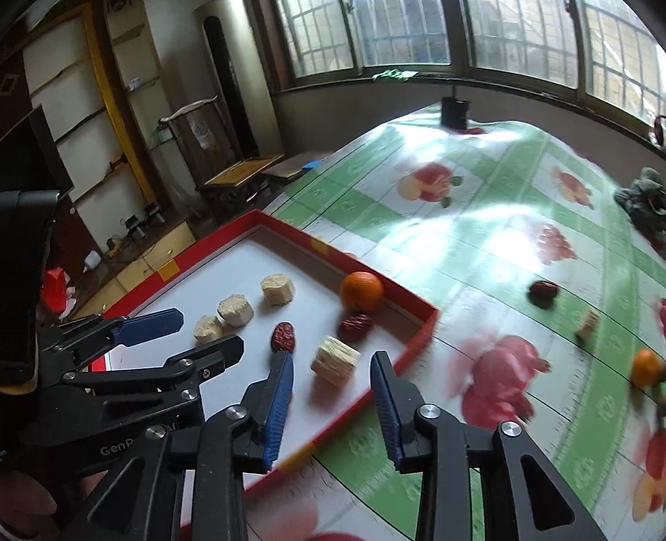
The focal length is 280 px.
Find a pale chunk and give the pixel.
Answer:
(588,324)

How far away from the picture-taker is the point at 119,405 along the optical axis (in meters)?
0.071

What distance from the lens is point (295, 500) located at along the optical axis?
0.411 ft

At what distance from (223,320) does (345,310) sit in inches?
4.40

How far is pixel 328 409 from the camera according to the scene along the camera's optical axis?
0.166 metres

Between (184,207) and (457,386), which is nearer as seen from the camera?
(457,386)

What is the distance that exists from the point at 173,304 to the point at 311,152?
56.75 inches

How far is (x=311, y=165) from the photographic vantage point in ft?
1.479

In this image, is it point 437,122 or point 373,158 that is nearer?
point 373,158

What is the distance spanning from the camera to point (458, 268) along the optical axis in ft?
0.824

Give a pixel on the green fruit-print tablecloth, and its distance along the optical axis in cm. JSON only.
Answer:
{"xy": [481, 224], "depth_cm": 29.6}

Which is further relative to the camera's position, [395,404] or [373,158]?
[373,158]

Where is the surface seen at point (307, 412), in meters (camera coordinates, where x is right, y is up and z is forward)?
(-0.017, -0.095, 0.165)

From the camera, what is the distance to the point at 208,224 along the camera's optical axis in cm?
174.0

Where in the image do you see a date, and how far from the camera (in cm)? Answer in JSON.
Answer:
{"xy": [543, 293], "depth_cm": 19.6}

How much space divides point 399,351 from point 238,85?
6.203 feet

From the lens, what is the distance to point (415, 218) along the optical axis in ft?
1.061

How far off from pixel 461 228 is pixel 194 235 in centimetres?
169.3

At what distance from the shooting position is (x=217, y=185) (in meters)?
1.405

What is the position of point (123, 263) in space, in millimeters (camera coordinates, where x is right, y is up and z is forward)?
(-1277, 70, 1324)
